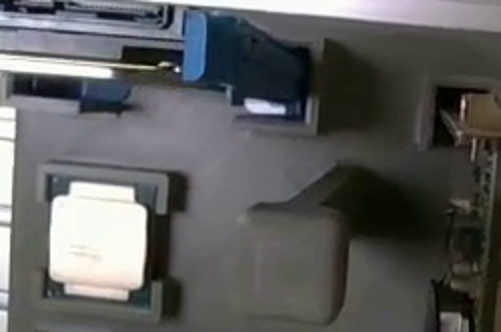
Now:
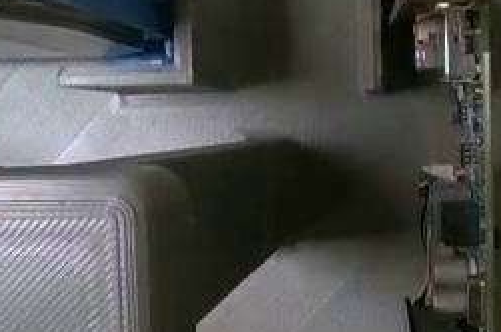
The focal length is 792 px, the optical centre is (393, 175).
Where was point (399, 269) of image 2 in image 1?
[429, 260]
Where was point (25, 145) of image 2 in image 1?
[188, 152]
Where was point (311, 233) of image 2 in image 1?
[371, 229]
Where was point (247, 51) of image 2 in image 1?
[341, 106]
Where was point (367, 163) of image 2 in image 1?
[413, 187]
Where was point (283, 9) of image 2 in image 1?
[368, 81]
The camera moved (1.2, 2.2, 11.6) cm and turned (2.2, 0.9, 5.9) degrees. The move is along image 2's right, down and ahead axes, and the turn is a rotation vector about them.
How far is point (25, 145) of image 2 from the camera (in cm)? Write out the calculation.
In image 1: (188, 152)
Lens distortion: small
With the camera's turn undone = (188, 152) rotated by (-2.2, -0.9, -5.9) degrees = (175, 204)
Disparity in x = 175 − 25 = 150 px
Pixels from centre = 175 − 393 = -218 px
Depth = (focal length × move right − pixels from centre × move ahead) ÷ disparity = (792 × 1.2 − (-218) × 11.6) ÷ 150 = (950.4 − (-2528.8)) ÷ 150 = 3479.2 ÷ 150 = 23.2 cm
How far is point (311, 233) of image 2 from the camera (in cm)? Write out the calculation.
In image 1: (371, 229)
Lens distortion: small
With the camera's turn undone = (371, 229) rotated by (-2.2, -0.9, -5.9) degrees = (366, 262)
Disparity in x = 366 − 311 = 55 px
Pixels from centre = 366 − 393 = -27 px
Depth = (focal length × move right − pixels from centre × move ahead) ÷ disparity = (792 × 1.2 − (-27) × 11.6) ÷ 55 = (950.4 − (-313.2)) ÷ 55 = 1263.6 ÷ 55 = 23.0 cm
